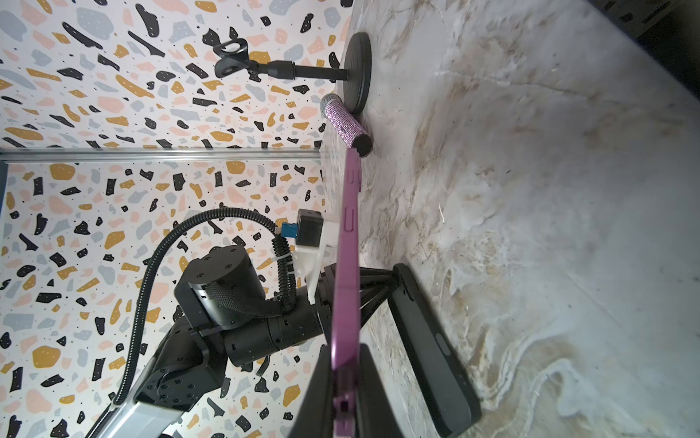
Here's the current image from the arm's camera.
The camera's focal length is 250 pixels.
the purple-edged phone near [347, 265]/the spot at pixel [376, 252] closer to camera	The purple-edged phone near [347, 265].
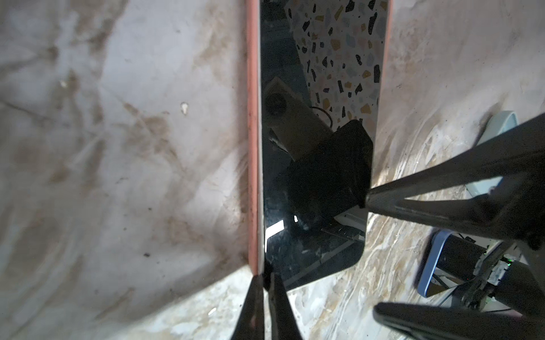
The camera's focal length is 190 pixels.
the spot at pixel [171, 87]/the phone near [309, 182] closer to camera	The spot at pixel [171, 87].
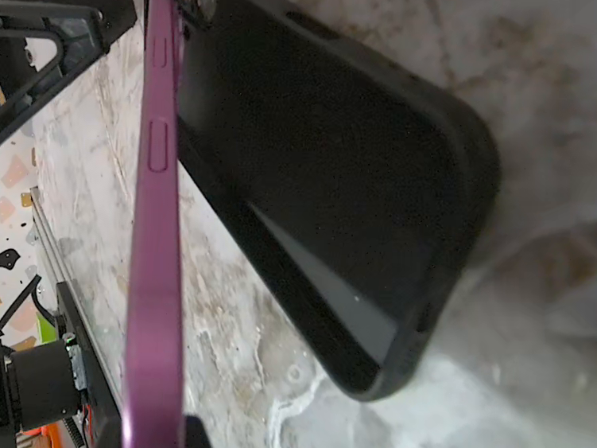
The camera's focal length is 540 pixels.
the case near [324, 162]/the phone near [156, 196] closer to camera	The phone.
